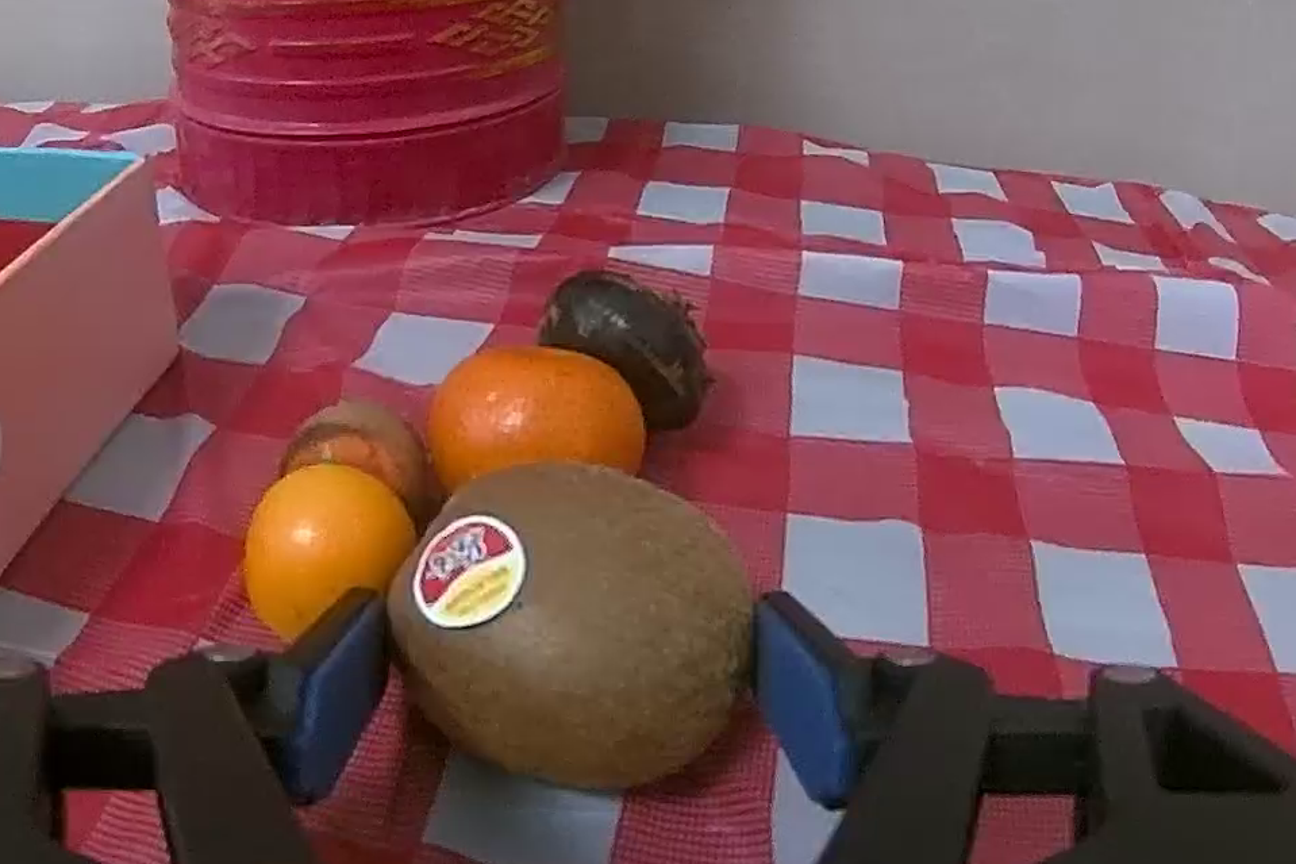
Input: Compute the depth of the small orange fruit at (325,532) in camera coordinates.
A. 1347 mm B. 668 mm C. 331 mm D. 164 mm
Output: D. 164 mm
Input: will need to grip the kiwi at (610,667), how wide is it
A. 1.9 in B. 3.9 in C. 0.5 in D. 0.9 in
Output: A. 1.9 in
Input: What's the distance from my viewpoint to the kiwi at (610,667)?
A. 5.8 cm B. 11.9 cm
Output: B. 11.9 cm
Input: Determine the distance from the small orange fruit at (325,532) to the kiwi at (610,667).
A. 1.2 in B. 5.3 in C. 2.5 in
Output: C. 2.5 in
